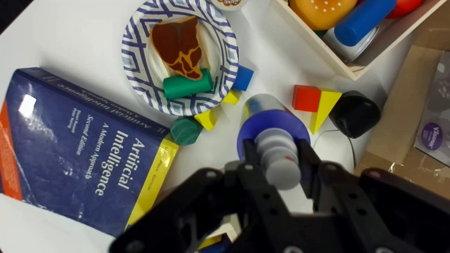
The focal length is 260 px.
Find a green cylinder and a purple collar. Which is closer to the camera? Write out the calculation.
Green cylinder: pixel (188, 85), depth: about 32.6 cm
Purple collar: pixel (274, 119), depth: about 17.1 cm
Depths: 17.1 < 32.6
Closer to the camera: purple collar
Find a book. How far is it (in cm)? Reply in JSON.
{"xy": [95, 155], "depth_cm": 35.9}
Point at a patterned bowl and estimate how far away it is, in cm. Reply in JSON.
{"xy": [135, 49], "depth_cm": 32.9}
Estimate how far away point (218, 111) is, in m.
0.37
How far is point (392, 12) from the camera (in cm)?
28.9
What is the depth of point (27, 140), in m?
0.36
